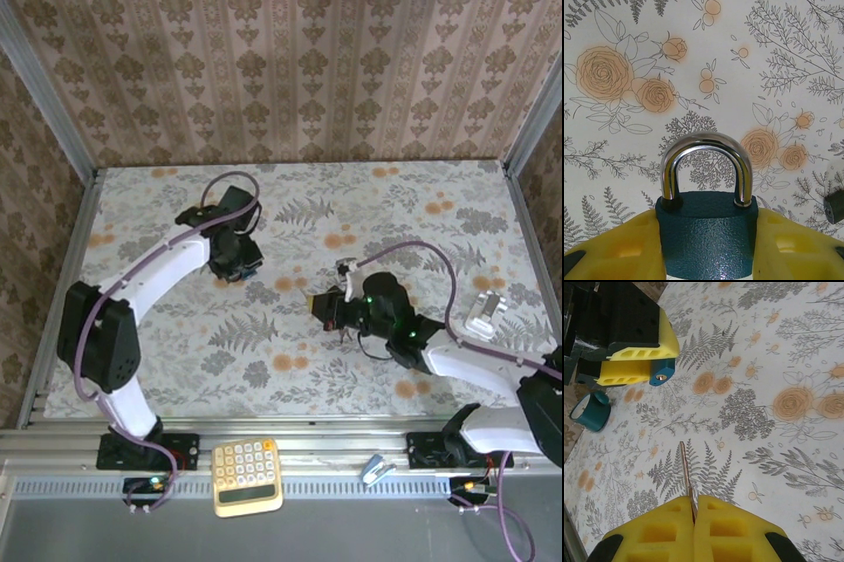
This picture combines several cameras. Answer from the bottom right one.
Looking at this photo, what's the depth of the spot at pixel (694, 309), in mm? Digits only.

477

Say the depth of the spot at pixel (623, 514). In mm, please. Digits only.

336

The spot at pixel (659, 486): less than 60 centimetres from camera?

yes

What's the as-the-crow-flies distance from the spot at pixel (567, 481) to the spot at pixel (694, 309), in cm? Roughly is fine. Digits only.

48

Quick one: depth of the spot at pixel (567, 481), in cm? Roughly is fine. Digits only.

51

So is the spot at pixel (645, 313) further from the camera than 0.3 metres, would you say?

no

